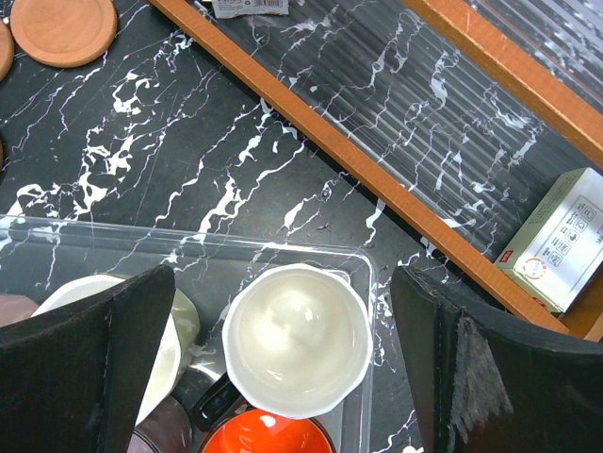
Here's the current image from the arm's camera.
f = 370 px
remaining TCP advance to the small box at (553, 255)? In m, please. ~0.088 m
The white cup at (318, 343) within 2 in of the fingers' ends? no
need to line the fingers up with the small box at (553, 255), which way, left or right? right
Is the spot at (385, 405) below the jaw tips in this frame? yes
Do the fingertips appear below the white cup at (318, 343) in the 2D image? no
